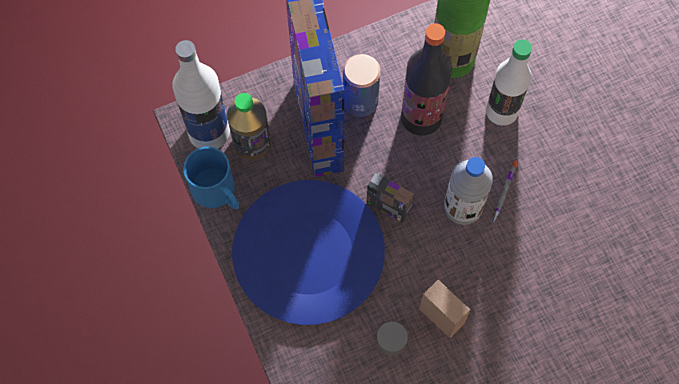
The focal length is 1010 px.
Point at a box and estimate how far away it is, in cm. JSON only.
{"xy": [443, 309], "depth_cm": 162.5}
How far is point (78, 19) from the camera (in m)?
2.704
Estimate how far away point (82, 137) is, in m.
2.573
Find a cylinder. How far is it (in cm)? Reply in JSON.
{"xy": [391, 338], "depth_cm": 167.0}
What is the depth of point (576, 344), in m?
1.696
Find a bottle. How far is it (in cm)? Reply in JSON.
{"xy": [427, 85], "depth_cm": 166.6}
